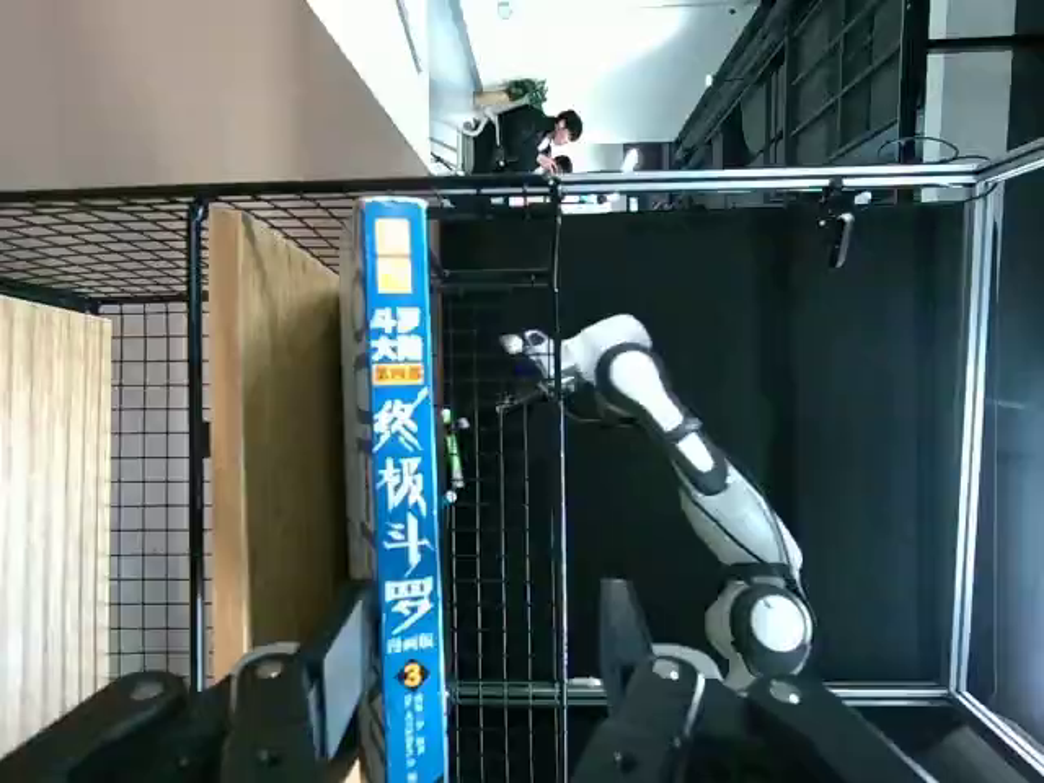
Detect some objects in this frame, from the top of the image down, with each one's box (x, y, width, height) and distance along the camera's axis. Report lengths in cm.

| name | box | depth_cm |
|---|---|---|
| wooden board | [209, 207, 138, 470] | 17.6 |
| wooden board | [0, 297, 111, 458] | 29.4 |

